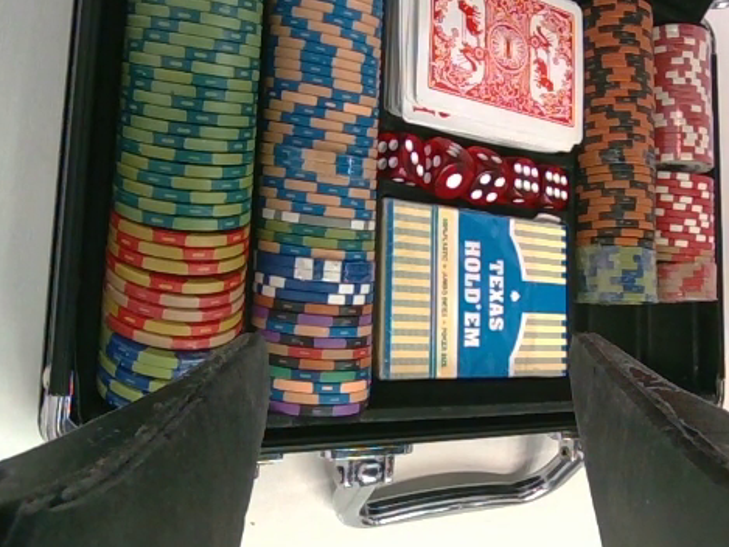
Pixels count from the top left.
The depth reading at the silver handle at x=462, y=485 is 28.2 centimetres.
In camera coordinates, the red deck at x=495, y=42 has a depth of 26.7 centimetres.
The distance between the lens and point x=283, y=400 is 20.5 centimetres.
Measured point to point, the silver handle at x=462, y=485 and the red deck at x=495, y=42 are 18.5 centimetres apart.
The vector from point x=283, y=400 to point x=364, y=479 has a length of 4.7 centimetres.
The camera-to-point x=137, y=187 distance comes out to 19.2 centimetres.
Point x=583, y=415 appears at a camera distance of 13.2 centimetres.
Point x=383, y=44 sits 25.5 centimetres from the camera.
